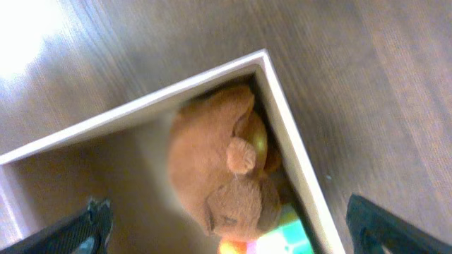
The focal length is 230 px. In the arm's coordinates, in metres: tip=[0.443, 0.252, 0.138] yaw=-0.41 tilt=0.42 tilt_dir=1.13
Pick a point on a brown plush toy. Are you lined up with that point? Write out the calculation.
Brown plush toy: pixel (223, 158)
Spot straight below the gripper: (222, 175)
Error right in the picture ≈ 0.000 m
Error up in the picture ≈ 0.012 m
Picture right, in the arm's axes = (cos(yaw), sin(yaw)) = (cos(-0.41), sin(-0.41)) = (0.917, -0.399)
Picture up, in the arm's axes = (-sin(yaw), cos(yaw)) = (0.399, 0.917)
Move = error right × picture right + error up × picture up = 0.000 × (0.917, -0.399) + 0.012 × (0.399, 0.917) = (0.005, 0.011) m
Target = tip + move = (0.443, 0.252) + (0.005, 0.011) = (0.448, 0.263) m
Length of the move = √(0.005² + 0.011²) = 0.012 m
Lined up (within 0.02 m)? 0.012 < 0.02, so yes
